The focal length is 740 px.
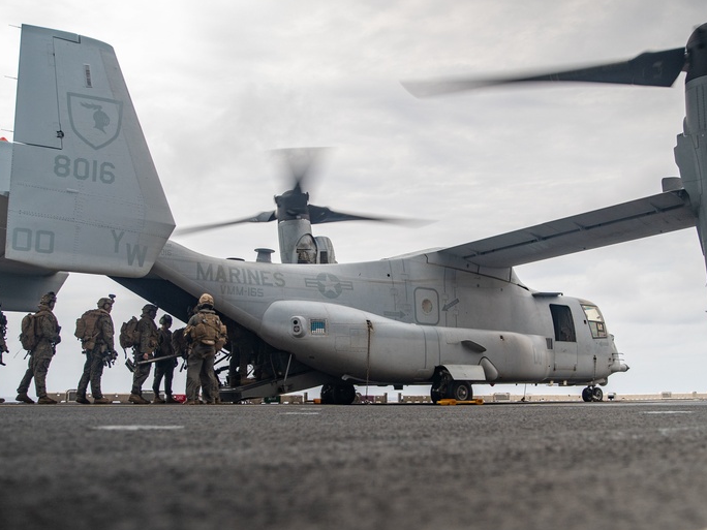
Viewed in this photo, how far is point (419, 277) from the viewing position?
46.8 ft

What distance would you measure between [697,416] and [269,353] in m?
8.99

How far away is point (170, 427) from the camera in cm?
400

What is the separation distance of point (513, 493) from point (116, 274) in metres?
9.20

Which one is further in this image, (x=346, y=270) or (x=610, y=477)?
(x=346, y=270)

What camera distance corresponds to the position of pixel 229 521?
139cm

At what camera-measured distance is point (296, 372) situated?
13270 mm

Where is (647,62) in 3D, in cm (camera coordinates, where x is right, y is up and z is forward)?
(494, 340, 1212)

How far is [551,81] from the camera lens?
40.3 feet

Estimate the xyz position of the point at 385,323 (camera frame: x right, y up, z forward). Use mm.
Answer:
(576, -1065, 13244)

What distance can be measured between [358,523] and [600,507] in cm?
53

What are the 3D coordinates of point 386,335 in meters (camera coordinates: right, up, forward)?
(0.59, -1.26, 13.15)

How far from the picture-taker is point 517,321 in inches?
608

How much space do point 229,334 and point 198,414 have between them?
23.5 ft

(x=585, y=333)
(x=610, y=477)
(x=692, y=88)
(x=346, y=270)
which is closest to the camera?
(x=610, y=477)

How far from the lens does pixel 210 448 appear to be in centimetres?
271

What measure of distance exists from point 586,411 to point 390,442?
4.09 metres

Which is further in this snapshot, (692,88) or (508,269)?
(508,269)

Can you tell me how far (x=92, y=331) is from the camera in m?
12.6

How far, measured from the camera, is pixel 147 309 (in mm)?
13276

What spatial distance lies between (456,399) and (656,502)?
40.7 ft

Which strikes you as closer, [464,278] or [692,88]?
[692,88]

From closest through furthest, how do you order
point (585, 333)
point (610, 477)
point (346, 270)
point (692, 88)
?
point (610, 477)
point (692, 88)
point (346, 270)
point (585, 333)
